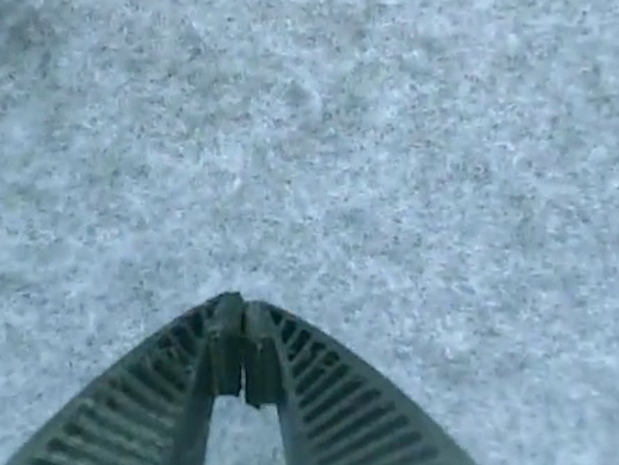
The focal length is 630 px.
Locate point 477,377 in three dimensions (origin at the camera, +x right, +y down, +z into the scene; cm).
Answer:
(4.2, 3.6, 15.8)

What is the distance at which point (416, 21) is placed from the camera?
16.8 cm

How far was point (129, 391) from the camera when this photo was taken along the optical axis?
100 millimetres

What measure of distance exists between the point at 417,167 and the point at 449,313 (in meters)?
0.038

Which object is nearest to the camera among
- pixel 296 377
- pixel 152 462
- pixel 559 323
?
pixel 152 462

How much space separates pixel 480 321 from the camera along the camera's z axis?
15.9 cm

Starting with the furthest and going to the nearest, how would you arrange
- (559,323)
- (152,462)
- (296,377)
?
(559,323)
(296,377)
(152,462)

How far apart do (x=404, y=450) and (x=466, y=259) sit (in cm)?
8.0

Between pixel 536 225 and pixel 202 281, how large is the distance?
88 mm

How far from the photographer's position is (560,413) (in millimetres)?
154

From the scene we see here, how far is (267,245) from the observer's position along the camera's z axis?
169 millimetres

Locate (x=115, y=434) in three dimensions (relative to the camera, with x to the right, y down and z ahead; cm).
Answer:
(-2.7, 2.8, 9.1)

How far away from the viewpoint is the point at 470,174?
0.532ft

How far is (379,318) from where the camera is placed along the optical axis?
0.533 feet

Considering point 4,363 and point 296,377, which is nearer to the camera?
point 296,377

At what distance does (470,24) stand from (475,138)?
0.102 ft

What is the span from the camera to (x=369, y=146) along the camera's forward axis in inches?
6.57

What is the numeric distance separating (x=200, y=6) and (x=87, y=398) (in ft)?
0.394

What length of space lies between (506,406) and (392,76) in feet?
0.291

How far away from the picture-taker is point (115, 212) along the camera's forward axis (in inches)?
6.92

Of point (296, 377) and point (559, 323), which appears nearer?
point (296, 377)

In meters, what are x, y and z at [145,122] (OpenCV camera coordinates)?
(-0.046, -0.031, 0.177)

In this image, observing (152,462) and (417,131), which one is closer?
(152,462)
